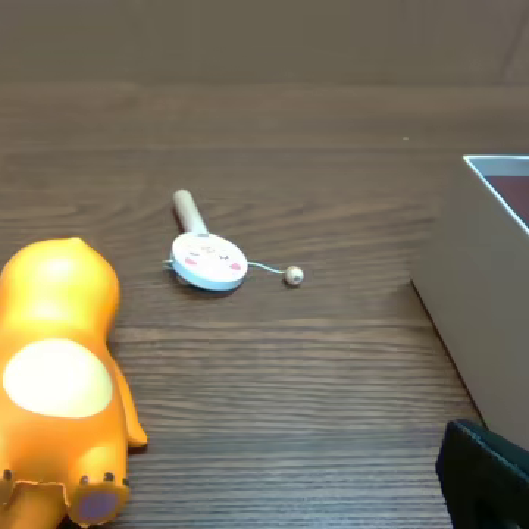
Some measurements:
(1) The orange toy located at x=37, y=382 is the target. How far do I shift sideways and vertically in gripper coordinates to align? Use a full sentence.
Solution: To line the gripper up with the orange toy located at x=37, y=382 in its own frame, it should move 6.0cm to the left and 3.8cm down.
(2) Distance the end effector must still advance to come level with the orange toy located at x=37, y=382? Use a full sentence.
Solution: The gripper's remaining advance to be level with the orange toy located at x=37, y=382 is 6.0cm.
